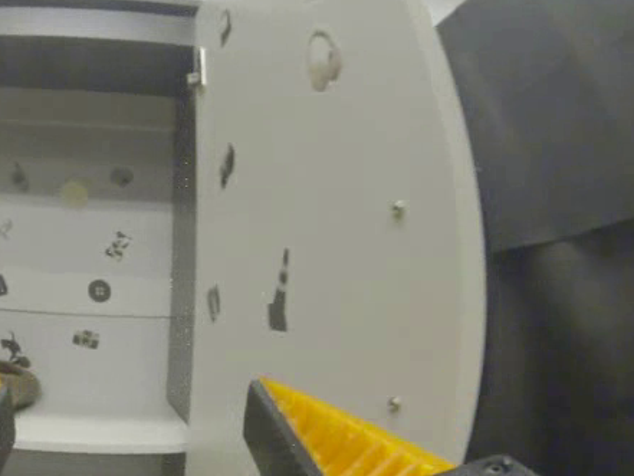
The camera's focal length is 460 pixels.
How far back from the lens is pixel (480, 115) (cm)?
Looks like 107.3 centimetres.
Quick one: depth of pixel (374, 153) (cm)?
23.5 centimetres.
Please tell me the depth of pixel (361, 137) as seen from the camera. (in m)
It's roughly 0.245 metres from the lens.
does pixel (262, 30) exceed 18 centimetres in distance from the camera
yes
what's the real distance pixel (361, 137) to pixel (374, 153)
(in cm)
Around 1.7 centimetres.
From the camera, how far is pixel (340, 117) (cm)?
About 26.2 centimetres from the camera.
